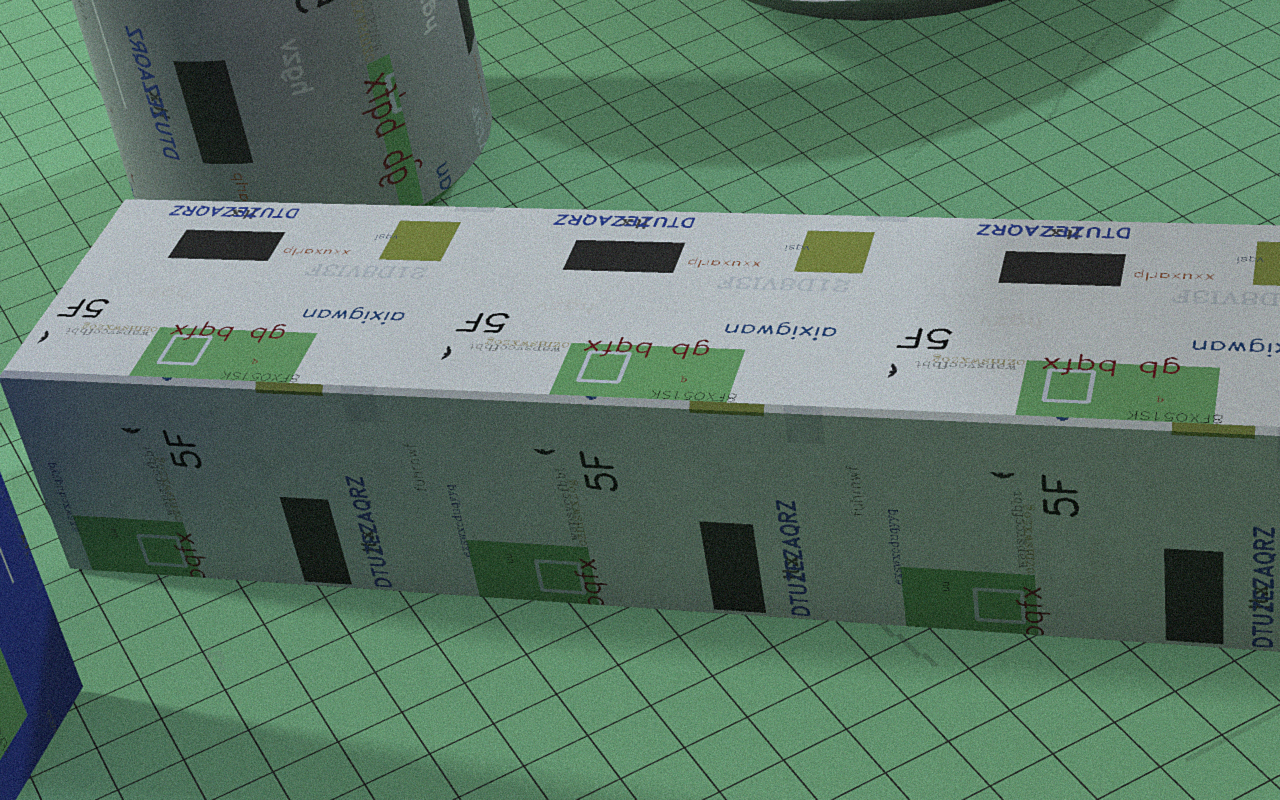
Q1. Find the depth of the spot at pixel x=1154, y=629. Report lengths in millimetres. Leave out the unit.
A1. 335

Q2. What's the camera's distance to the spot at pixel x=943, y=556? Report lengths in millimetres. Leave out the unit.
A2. 336

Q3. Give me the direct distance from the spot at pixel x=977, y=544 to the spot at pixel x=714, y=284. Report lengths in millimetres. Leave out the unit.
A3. 53

